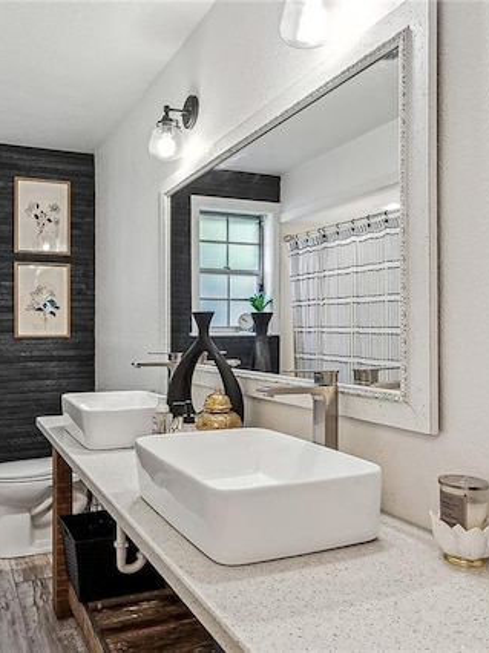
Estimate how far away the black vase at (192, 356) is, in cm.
197.3
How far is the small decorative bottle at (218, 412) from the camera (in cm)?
168.8
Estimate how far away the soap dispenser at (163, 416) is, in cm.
191.6
